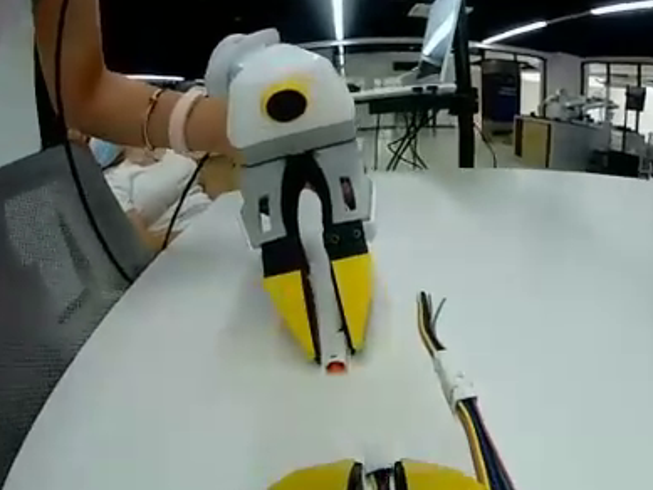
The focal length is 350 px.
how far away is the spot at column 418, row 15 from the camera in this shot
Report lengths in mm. around 4813 mm
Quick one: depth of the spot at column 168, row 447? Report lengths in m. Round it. around 0.13 m
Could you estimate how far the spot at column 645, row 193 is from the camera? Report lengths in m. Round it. around 0.46 m
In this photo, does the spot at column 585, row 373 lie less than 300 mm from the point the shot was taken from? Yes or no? yes
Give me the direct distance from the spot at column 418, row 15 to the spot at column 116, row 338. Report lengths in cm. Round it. around 620 cm
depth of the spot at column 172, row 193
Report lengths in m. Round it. around 0.84 m
